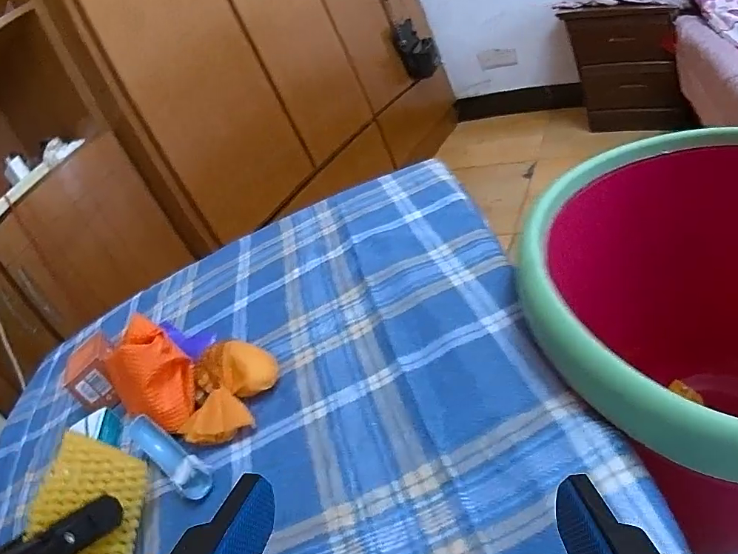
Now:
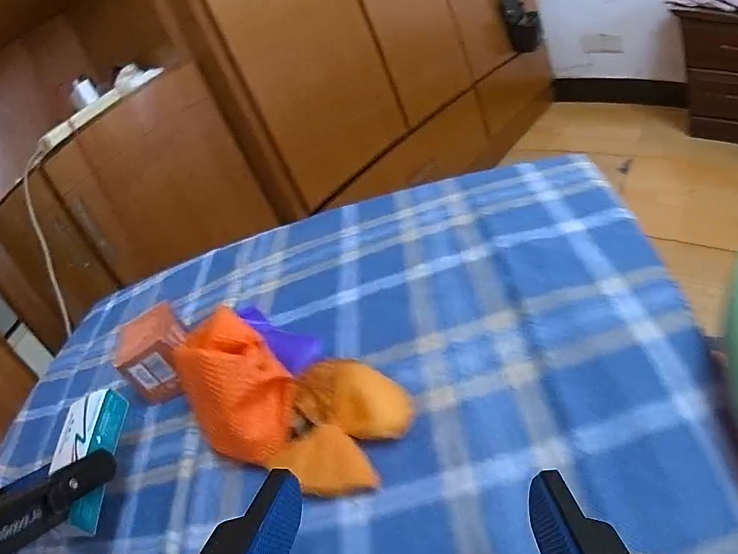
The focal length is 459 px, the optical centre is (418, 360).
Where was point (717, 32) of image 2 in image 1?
[604, 27]
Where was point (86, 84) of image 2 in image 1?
[17, 160]
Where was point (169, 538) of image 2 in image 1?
hidden
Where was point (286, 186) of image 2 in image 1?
[205, 236]
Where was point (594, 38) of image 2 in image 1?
[489, 54]
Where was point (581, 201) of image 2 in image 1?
[425, 195]
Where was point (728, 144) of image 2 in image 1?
[629, 132]
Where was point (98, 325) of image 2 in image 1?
[49, 373]
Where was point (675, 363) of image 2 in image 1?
[484, 295]
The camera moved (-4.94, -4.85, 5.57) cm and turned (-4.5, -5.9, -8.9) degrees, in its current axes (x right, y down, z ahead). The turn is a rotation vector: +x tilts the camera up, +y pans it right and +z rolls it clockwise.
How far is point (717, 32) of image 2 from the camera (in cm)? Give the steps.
In image 1: (604, 27)
Lens distortion: too large to triangulate
Depth: about 100.2 cm
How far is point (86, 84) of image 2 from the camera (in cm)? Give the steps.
In image 1: (17, 160)
Lens distortion: too large to triangulate
Depth: about 58.9 cm
